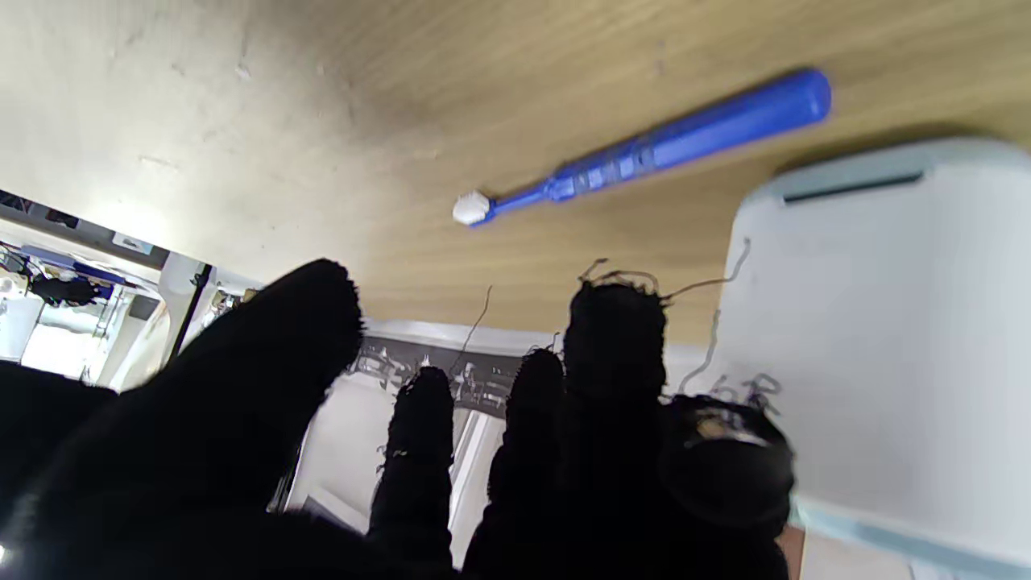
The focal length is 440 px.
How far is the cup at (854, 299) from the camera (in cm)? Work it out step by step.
Real size ≈ 11.6 cm
Opposite edges: (854, 155), (854, 542)
Size in the image = 542 - 155 = 387 px
Depth = focal length · real size / size in the image = 440 · 11.6 / 387 = 13.2 cm
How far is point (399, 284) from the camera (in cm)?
56.3
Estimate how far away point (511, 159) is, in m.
0.208
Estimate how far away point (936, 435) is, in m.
0.107
